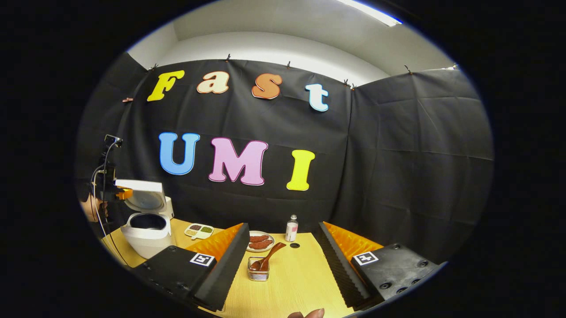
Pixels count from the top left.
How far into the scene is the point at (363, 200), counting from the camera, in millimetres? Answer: About 825 millimetres.
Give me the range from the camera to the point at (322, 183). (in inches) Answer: About 38.1 inches.
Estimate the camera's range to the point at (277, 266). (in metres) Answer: About 0.445 metres.
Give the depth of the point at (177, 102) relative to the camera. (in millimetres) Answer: About 676 millimetres.
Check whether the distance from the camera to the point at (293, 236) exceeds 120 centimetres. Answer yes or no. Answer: No.
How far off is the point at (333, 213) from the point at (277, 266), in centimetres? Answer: About 70.3 centimetres.
